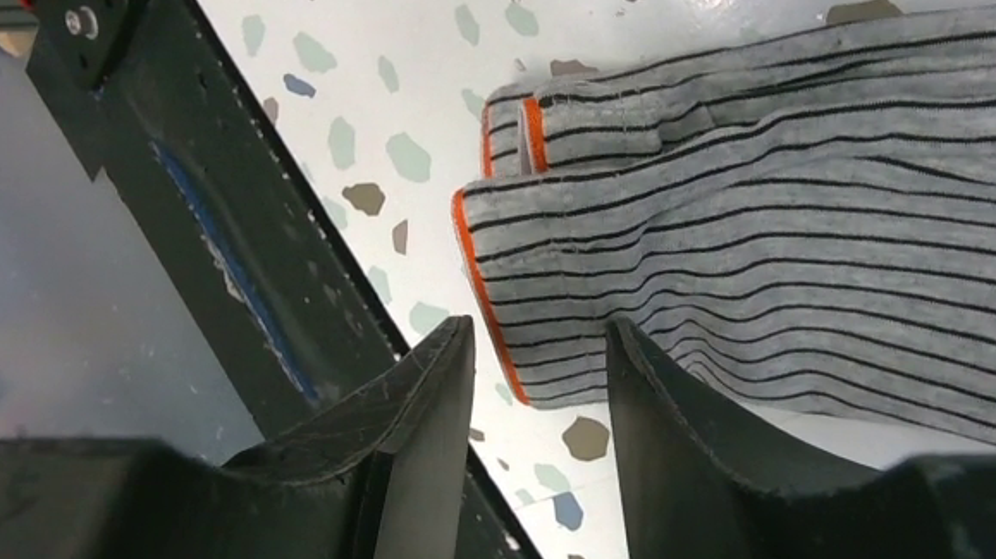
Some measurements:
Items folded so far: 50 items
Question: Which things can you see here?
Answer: Striped fabric, gripper fingers, speckled surface, dark strip

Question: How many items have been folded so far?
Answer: 50 items

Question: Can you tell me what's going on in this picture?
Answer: A gripper with two dark fingers is held over a grey, black-striped piece of fabric with orange edging, lying on a white speckled surface beside a dark strip.

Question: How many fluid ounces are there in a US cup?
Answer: There are 8 US fluid ounces in a US cup.

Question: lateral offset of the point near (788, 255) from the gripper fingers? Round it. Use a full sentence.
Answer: The TCP must translate sideways to align with the point near (788, 255), by 0.05 m right.

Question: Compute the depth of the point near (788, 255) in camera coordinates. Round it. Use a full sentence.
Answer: From the lens, the point near (788, 255) is about 0.15 m away.

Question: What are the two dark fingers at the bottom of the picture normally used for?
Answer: They are gripper fingers, used for grasping and picking things up.

